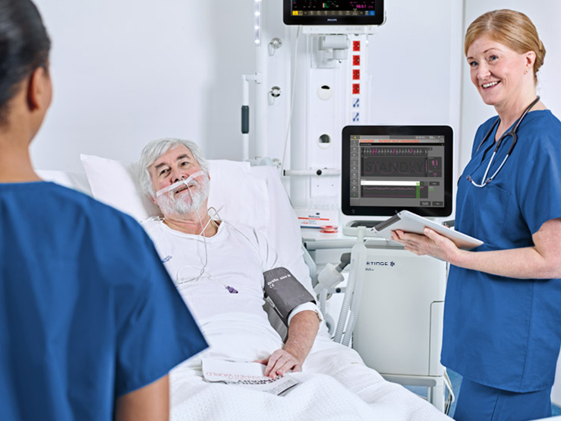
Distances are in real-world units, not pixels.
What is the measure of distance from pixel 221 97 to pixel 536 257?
183cm

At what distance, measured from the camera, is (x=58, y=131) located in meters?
2.70

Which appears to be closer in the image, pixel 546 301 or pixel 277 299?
pixel 546 301

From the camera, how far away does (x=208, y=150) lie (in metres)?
2.84

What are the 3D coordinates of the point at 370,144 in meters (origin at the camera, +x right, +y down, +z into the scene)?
(0.30, -0.22, 1.98)

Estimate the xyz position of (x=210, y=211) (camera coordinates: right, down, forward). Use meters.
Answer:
(-0.26, 0.00, 2.24)

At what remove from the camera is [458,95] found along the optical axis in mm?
3151

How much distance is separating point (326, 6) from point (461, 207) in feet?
3.60

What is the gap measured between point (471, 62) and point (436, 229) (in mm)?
432

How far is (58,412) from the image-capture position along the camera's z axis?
60 cm

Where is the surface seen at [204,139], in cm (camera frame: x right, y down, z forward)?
(-36, -33, 283)

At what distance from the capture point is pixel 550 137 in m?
1.34

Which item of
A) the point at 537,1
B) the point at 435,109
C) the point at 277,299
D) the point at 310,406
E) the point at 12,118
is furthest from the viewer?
the point at 435,109

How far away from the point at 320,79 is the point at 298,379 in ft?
4.77

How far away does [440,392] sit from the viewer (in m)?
2.08

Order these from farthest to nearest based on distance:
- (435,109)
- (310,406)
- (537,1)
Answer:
(435,109)
(537,1)
(310,406)

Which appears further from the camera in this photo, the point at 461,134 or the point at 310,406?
the point at 461,134

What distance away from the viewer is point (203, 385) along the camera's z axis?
1.36 metres

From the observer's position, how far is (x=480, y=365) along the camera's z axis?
56.3 inches

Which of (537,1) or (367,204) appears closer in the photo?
(367,204)

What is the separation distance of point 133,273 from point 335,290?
172 centimetres

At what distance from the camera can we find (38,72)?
61cm

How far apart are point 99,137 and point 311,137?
973 mm
